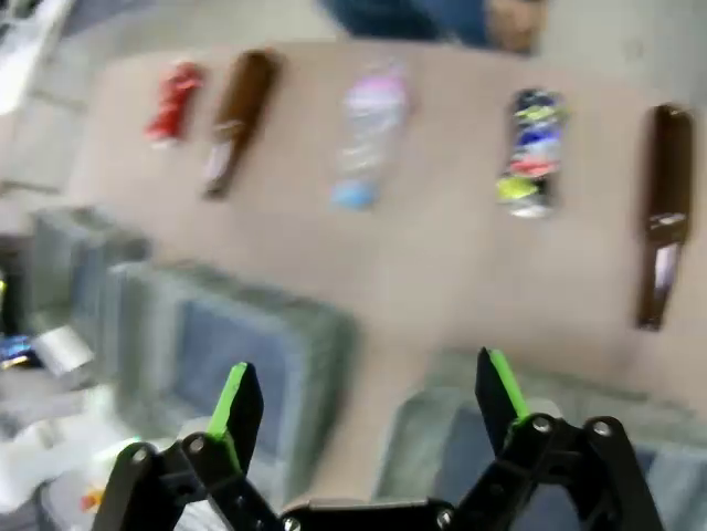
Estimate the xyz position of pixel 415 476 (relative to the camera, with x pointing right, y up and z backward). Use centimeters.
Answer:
(5.2, -18.6, -33.4)

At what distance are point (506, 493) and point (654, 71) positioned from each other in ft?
4.459

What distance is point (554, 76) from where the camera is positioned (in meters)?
0.337

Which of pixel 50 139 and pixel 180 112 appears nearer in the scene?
pixel 180 112

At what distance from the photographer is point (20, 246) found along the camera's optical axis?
20.73 inches

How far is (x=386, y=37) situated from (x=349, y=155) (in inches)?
11.16

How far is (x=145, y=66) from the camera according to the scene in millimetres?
570

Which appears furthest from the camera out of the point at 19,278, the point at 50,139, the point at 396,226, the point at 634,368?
the point at 50,139

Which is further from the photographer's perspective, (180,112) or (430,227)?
(180,112)

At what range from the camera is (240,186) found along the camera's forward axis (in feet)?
1.476

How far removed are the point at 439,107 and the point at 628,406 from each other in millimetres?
337

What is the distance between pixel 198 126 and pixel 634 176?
519mm

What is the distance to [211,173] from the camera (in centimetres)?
46.0

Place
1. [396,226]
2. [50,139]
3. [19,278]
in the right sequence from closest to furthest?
[396,226] < [19,278] < [50,139]

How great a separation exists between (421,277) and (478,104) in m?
0.184

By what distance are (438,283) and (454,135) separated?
0.485ft

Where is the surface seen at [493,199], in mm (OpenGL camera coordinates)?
(125, 68, -355)

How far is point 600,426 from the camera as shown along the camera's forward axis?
0.087m

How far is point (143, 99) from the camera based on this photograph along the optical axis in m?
0.556

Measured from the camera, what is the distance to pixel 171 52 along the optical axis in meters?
0.534

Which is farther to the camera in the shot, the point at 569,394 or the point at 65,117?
the point at 65,117

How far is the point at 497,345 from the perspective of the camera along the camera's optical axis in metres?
0.340

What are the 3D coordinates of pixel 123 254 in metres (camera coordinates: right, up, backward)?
(-0.318, 0.025, -0.477)
